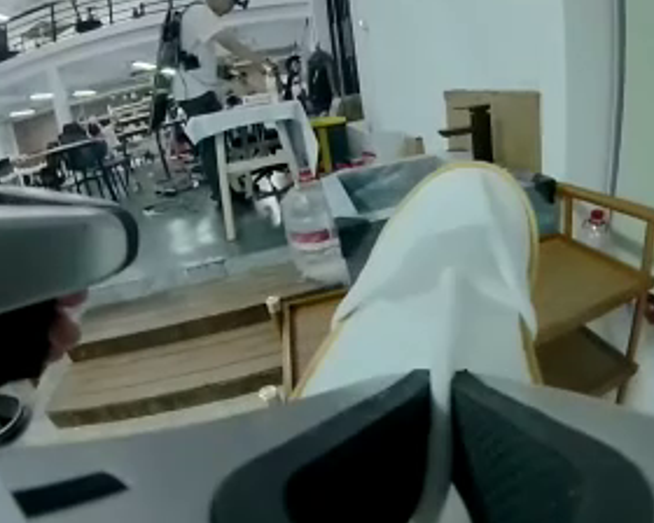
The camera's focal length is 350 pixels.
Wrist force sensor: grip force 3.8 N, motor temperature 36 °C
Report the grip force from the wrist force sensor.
3.8 N
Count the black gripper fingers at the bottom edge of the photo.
There are two black gripper fingers.
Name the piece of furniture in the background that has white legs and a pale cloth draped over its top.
It is a table.
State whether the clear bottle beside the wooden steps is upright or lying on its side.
upright
Can you tell how far the spot at (442, 267) is from the camera? Round it.
6 inches
